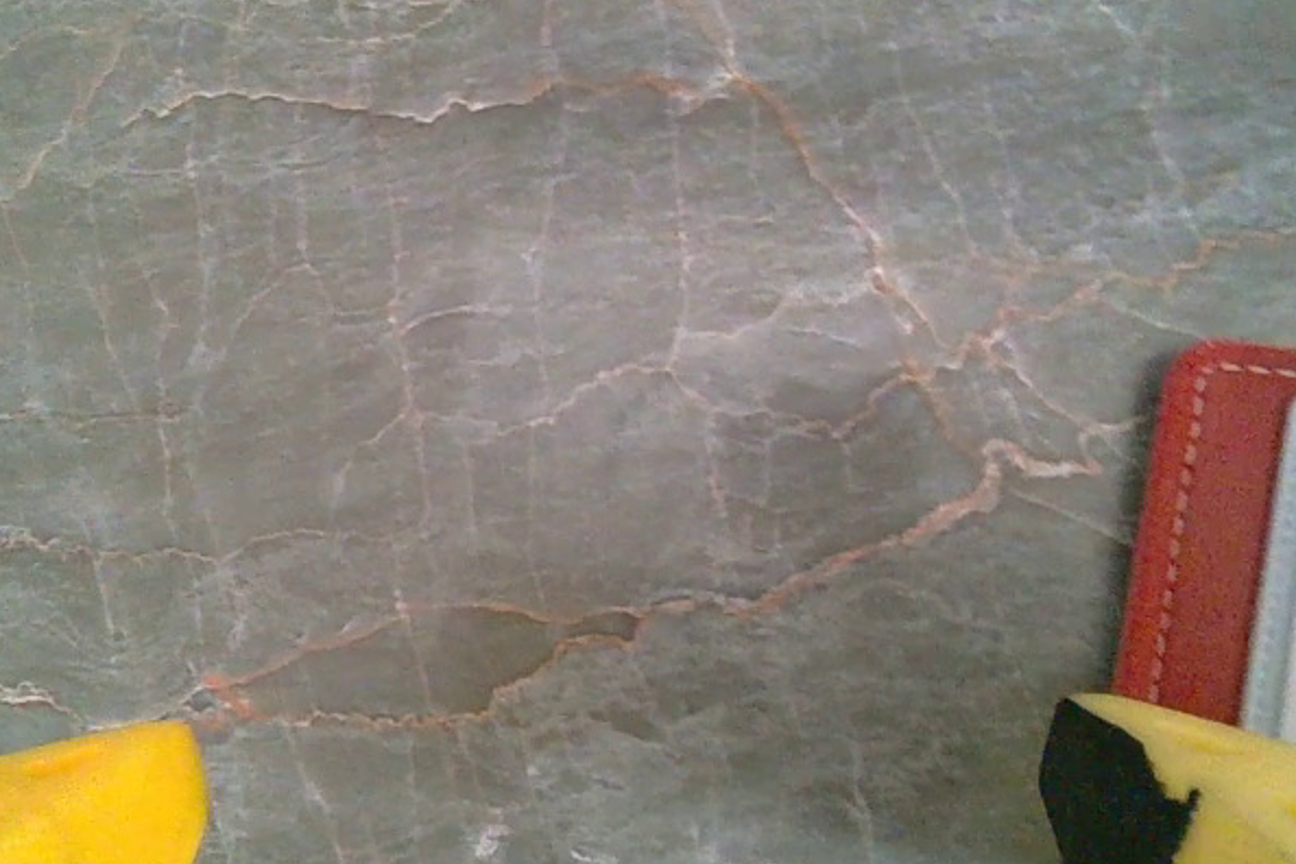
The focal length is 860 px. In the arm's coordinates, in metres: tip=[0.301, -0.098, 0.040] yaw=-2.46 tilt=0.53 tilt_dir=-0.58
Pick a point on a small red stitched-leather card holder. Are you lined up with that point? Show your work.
Small red stitched-leather card holder: at (1227, 391)
Where the gripper would land: (660, 677)
Offset right in the picture ≈ 0.074 m
Offset up in the picture ≈ 0.038 m
Picture right, in the arm's axes = (cos(yaw), sin(yaw)) = (cos(-2.46), sin(-2.46)) = (-0.777, -0.630)
Picture up, in the arm's axes = (-sin(yaw), cos(yaw)) = (0.630, -0.777)
Move = offset right × picture right + offset up × picture up = 0.074 × (-0.777, -0.630) + 0.038 × (0.630, -0.777) = (-0.034, -0.076) m
Goal = tip + move = (0.301, -0.098) + (-0.034, -0.076) = (0.267, -0.174) m
Length of the move = √((-0.034)² + (-0.076)²) = 0.083 m
Lined up (within 0.02 m)? 0.083 ≥ 0.02, so no
